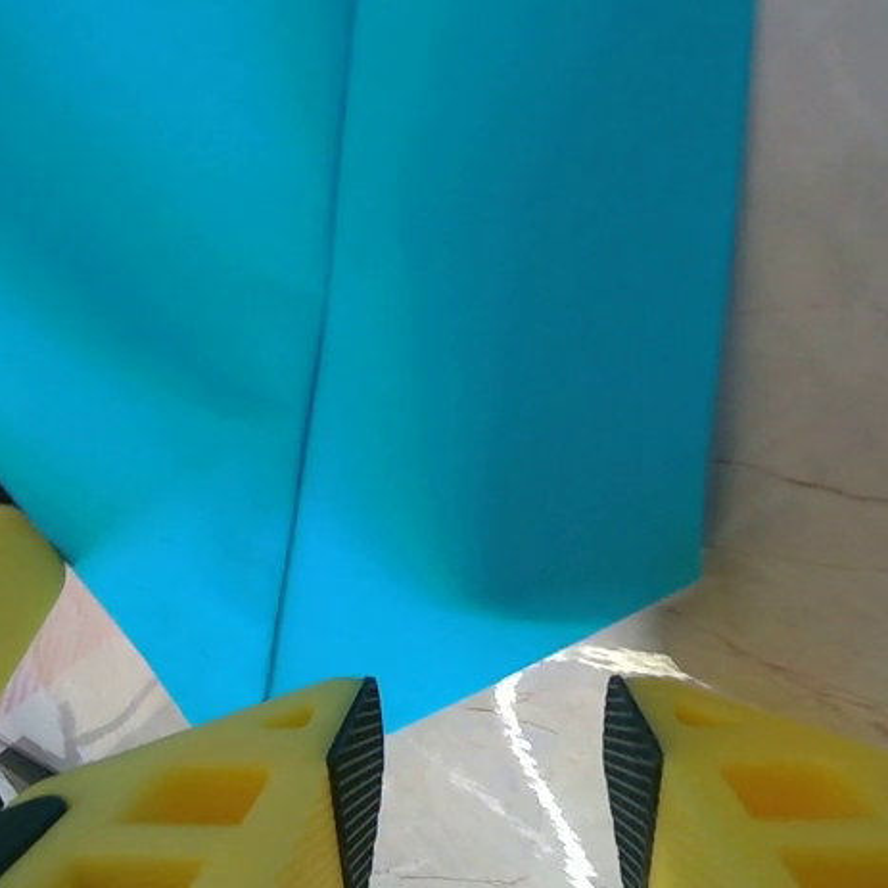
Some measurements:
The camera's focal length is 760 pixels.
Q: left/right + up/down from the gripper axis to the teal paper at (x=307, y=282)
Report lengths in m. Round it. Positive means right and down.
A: (-0.02, -0.05)
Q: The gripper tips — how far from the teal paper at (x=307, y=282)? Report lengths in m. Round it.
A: 0.06
